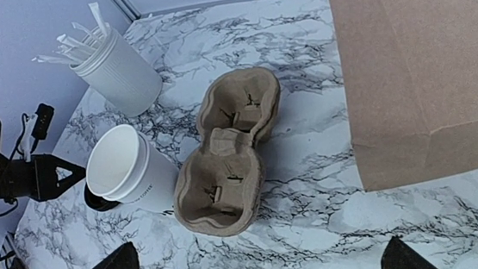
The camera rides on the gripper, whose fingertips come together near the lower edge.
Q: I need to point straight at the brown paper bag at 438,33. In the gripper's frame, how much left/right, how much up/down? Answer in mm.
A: The gripper should go 162 mm to the right and 52 mm up.
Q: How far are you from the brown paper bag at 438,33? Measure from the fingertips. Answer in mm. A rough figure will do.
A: My estimate: 242 mm.
